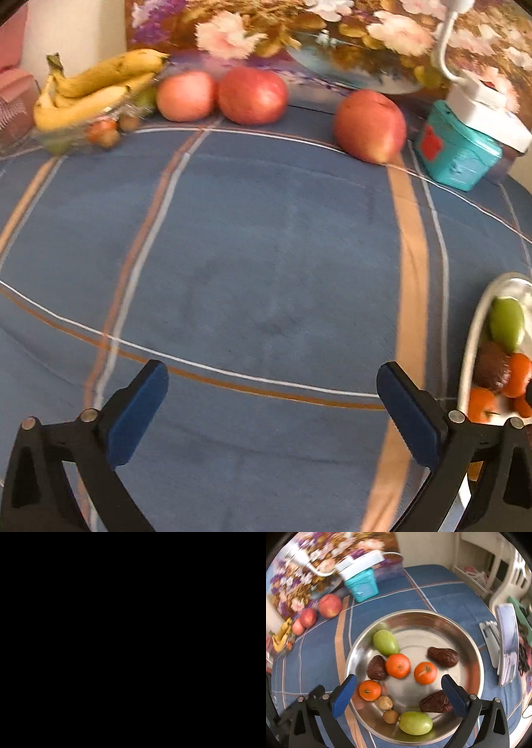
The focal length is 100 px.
Between the surface at (413, 688) and the surface at (406, 714), which is further from where the shot was taken?
(a) the surface at (406, 714)
(b) the surface at (413, 688)
(b)

Q: distance between the steel bowl at (473, 648) and the surface at (406, 714)?
(a) 1.4 cm
(b) 6.6 cm
(c) 3.0 cm
(d) 14.4 cm
(d)

Is it the surface at (471, 623) or the steel bowl at (473, 648) that's farther from the camera?
(a) the surface at (471, 623)
(b) the steel bowl at (473, 648)
(a)

So how far away from us is the surface at (351, 670) in this picture?
(a) 9.0 cm
(b) 15.5 cm
(b)

Roughly how far is the surface at (351, 670) from the surface at (413, 688) in the actual scene?
(a) 10.9 cm
(b) 48.0 cm
(c) 22.9 cm
(a)

